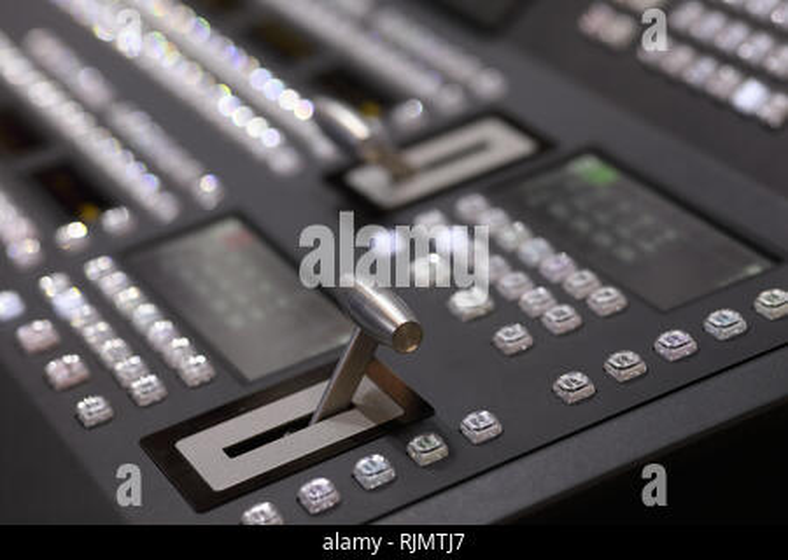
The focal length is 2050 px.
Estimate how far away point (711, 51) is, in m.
0.929
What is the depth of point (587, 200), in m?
0.899
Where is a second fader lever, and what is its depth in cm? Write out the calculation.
Pixel: (366, 340)
Opposite edges: (314, 422), (393, 293)
Span in pixels = √((393 - 314)² + (422 - 293)²) = 151 px
Real span ≈ 5.7 cm
Depth = focal length × real span / span in pixels = 2050 × 5.7 / 151 = 77.4 cm
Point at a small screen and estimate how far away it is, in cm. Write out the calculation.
Pixel: (633, 233)
Opposite edges: (517, 184), (752, 275)
Span in pixels = √((752 - 517)² + (275 - 184)²) = 252 px
Real span ≈ 10.7 cm
Depth = focal length × real span / span in pixels = 2050 × 10.7 / 252 = 87.0 cm
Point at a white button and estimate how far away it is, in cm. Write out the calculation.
Pixel: (471, 303)
Opposite edges: (449, 307), (494, 303)
Span in pixels = √((494 - 449)² + (307 - 303)²) = 45 px
Real span ≈ 1.9 cm
Depth = focal length × real span / span in pixels = 2050 × 1.9 / 45 = 86.6 cm
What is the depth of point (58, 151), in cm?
98.4
